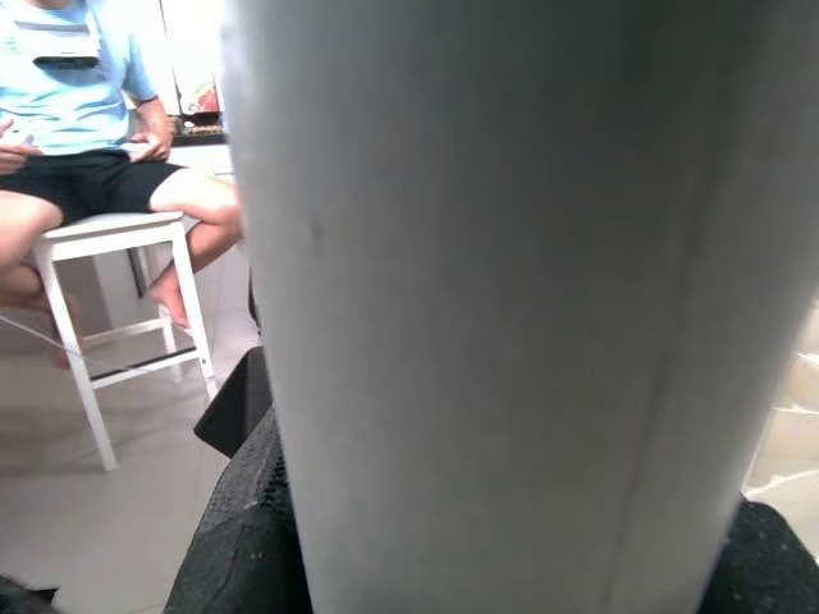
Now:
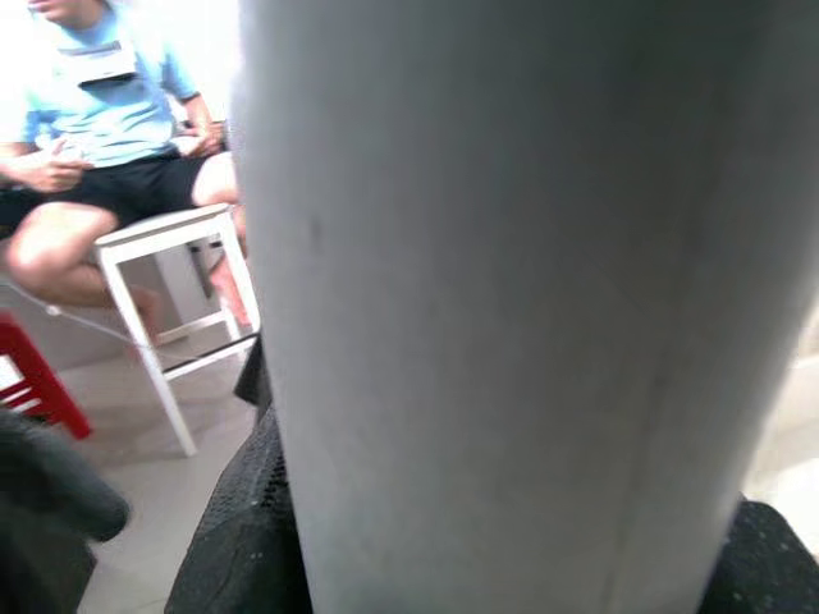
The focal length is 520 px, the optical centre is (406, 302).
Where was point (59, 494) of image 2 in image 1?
out of view
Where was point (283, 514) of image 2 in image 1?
on the gripper
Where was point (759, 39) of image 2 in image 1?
on the gripper
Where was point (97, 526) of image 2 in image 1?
out of view
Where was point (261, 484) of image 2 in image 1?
on the gripper
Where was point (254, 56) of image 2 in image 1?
on the gripper
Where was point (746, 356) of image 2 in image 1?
on the gripper
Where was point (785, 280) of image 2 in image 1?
on the gripper
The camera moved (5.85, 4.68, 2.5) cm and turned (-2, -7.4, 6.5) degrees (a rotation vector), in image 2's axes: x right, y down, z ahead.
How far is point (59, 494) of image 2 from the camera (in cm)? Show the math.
In image 1: out of view, so can't triangulate
Depth ~ 15.7 cm
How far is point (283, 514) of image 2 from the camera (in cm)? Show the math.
In image 1: it moves with the camera, so can't triangulate
Depth ~ 6.3 cm
